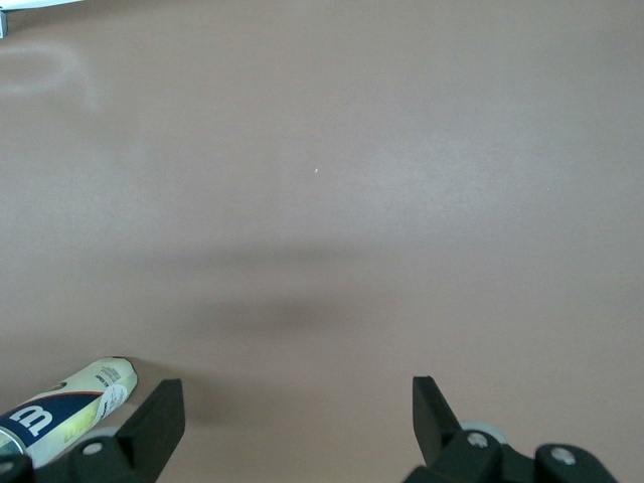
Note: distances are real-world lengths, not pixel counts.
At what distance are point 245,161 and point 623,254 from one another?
1.736 feet

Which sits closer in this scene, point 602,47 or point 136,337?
point 602,47

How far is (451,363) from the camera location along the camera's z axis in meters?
0.546

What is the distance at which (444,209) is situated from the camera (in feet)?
1.748

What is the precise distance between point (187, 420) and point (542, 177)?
0.621 metres

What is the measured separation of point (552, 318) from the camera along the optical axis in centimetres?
52.7

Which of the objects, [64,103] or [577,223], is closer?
[577,223]

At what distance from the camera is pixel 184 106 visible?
1.835ft

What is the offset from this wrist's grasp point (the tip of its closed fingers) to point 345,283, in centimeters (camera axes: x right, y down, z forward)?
(4.1, -0.3, 38.9)

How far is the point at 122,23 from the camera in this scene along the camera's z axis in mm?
560

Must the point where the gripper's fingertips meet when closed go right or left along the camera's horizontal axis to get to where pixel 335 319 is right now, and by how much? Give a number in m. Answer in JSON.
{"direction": "right", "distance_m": 0.027}

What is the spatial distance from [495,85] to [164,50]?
46.5 centimetres

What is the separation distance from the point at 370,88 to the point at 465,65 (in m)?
0.128

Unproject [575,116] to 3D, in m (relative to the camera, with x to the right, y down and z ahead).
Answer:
(0.330, -0.167, 0.507)

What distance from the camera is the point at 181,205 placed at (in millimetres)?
570

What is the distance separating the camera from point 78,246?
59.0 centimetres

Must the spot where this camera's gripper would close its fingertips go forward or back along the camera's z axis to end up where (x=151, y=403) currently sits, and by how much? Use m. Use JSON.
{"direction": "back", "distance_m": 0.038}

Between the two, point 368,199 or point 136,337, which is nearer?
point 368,199

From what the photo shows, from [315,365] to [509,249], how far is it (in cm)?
31.7

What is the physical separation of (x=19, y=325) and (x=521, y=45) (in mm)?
843

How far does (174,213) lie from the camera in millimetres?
571

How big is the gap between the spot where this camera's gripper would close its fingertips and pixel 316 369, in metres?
0.421

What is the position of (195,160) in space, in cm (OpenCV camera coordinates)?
(-18.7, -12.0, 56.3)

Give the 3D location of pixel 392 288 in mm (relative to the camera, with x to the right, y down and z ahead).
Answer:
(96, 63, 547)

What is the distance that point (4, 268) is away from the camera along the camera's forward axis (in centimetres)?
60.3
